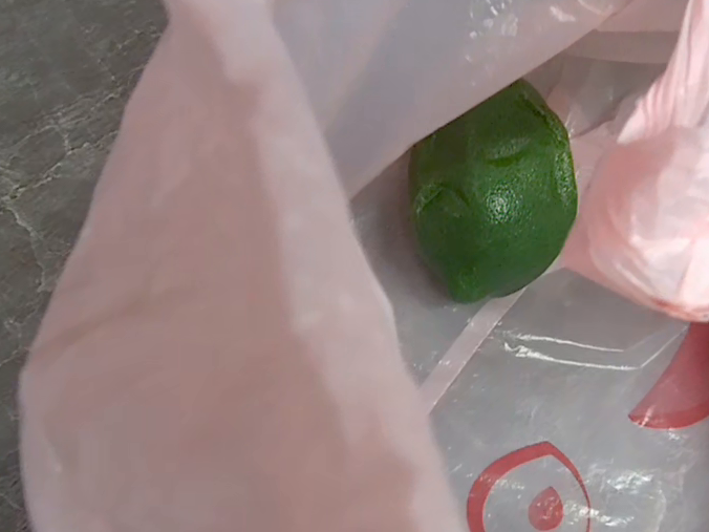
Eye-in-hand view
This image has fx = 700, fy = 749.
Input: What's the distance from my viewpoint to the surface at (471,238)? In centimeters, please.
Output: 25.8
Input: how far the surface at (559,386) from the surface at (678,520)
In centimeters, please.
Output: 6.8
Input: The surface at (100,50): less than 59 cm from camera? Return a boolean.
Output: True
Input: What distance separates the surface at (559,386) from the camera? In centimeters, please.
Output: 28.0
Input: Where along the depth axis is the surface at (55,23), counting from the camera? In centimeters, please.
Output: 36.6
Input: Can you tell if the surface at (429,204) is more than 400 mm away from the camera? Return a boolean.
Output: False
